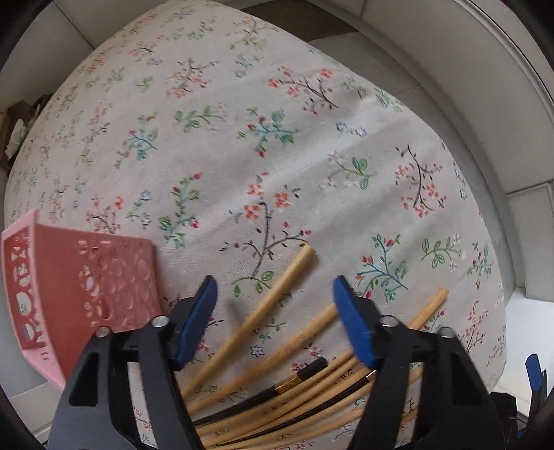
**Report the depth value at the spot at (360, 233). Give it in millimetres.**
119

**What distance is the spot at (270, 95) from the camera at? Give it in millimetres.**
132

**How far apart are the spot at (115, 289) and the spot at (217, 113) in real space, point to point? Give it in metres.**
0.129

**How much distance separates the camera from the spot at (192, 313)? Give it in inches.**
3.1

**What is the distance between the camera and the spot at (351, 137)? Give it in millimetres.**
126

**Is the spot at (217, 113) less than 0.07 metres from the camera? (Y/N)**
N

